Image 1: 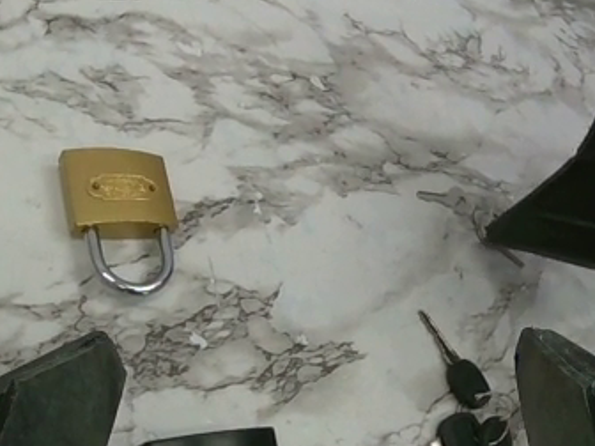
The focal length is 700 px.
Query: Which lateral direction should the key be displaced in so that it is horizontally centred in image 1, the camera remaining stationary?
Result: left
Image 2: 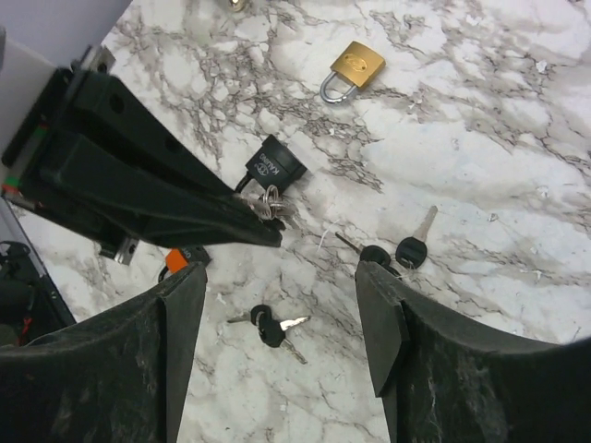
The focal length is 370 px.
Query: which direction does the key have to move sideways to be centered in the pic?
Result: left
